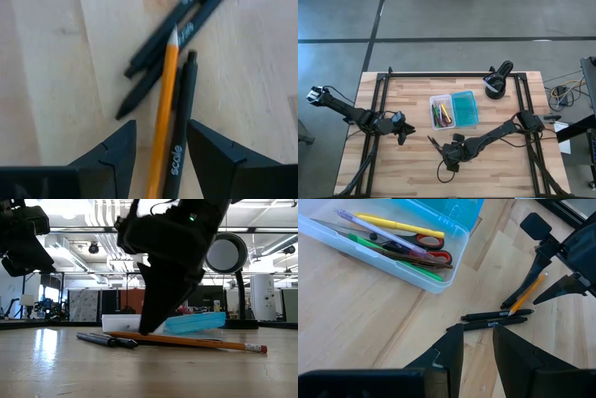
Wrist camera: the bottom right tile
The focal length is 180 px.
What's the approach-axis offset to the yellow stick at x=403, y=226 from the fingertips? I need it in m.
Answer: Approx. 0.183 metres.
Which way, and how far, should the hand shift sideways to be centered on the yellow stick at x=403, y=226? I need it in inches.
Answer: I'd say 3.8 inches left.
